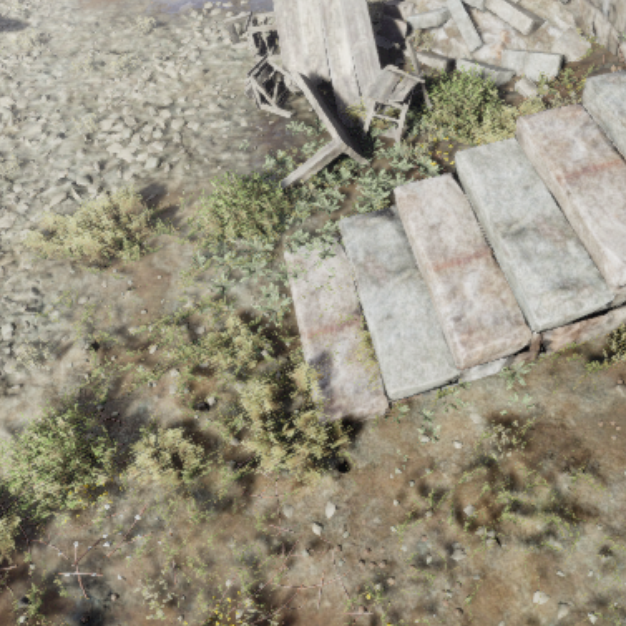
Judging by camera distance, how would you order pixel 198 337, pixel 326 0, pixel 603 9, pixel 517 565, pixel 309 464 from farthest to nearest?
pixel 326 0
pixel 603 9
pixel 198 337
pixel 309 464
pixel 517 565

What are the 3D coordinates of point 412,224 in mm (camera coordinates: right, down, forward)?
(1129, -958, 5793)

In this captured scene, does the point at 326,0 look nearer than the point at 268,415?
No

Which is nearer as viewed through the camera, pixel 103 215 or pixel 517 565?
pixel 517 565

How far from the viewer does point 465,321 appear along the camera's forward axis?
195 inches

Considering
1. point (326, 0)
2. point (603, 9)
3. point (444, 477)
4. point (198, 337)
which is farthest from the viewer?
point (326, 0)

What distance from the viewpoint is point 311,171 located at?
23.8 ft

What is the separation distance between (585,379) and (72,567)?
513 cm

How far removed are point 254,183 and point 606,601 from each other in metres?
6.00

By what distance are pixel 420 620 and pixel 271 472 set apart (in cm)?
195

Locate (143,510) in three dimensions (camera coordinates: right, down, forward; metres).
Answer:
(-1.57, 1.90, 5.31)

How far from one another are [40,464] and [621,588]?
5.35 m

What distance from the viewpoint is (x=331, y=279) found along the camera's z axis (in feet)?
20.6

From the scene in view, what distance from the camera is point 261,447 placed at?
525 cm

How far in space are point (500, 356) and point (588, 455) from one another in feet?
3.93

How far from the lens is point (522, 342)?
4766 millimetres

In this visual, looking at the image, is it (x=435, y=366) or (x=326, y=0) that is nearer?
(x=435, y=366)

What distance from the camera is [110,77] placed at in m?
9.90

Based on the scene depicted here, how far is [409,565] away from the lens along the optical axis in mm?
4583

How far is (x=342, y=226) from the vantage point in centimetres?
636

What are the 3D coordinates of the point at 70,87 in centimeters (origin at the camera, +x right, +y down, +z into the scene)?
(-396, -377, 993)

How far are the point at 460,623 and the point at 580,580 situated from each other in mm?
1065

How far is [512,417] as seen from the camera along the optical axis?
16.0 ft
